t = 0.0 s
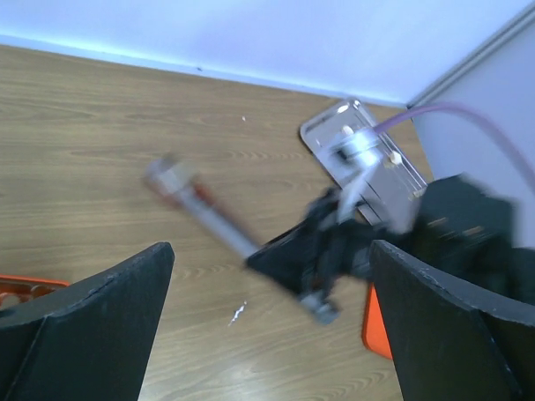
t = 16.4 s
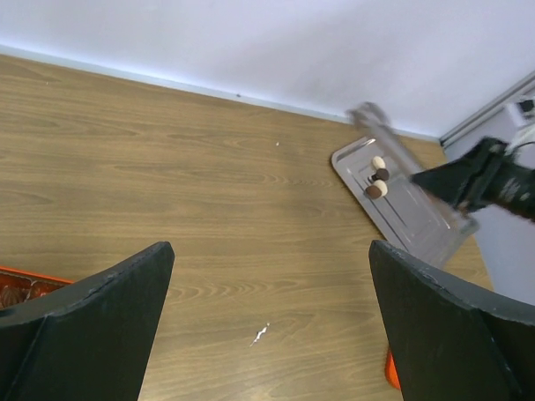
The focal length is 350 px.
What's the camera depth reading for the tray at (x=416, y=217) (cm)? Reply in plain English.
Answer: 81.5 cm, roughly.
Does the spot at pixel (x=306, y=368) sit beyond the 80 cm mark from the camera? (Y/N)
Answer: N
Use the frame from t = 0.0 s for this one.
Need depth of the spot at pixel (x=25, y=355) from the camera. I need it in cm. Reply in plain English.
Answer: It's 6.4 cm away.
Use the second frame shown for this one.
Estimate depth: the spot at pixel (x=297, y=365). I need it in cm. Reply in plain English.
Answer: Estimated at 54.8 cm.
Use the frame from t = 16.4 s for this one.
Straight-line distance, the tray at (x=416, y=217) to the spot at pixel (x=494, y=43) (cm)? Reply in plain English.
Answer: 40.8 cm
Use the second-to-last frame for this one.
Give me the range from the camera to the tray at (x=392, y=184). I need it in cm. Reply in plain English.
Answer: Approximately 83.9 cm.
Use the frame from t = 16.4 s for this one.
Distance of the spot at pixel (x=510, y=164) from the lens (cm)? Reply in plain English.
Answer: 41.7 cm.
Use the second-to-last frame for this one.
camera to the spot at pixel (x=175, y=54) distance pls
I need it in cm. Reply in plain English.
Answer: About 68.2 cm from the camera.
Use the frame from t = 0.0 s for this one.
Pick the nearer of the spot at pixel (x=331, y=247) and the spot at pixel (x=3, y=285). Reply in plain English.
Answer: The nearer one is the spot at pixel (x=331, y=247).
